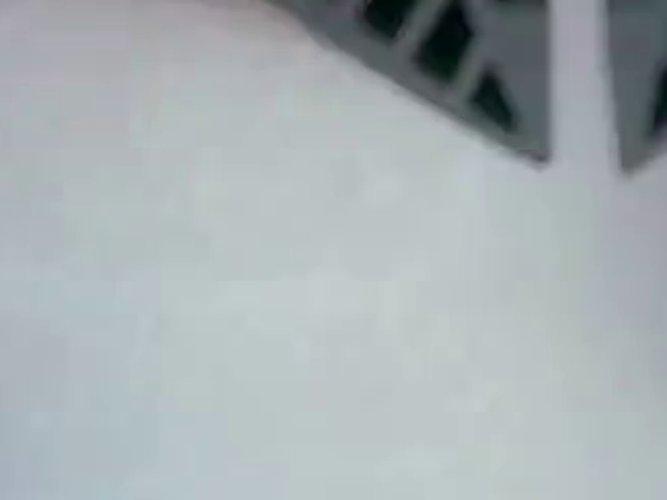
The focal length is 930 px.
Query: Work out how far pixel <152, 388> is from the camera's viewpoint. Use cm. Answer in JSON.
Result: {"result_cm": 17.9}
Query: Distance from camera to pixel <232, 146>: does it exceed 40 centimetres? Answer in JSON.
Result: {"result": false}
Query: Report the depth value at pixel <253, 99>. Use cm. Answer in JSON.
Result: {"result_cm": 18.8}
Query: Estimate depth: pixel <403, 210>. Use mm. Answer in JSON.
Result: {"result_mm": 186}
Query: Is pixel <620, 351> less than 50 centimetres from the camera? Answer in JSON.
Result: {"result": true}
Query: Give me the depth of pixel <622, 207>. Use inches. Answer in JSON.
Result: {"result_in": 7.4}
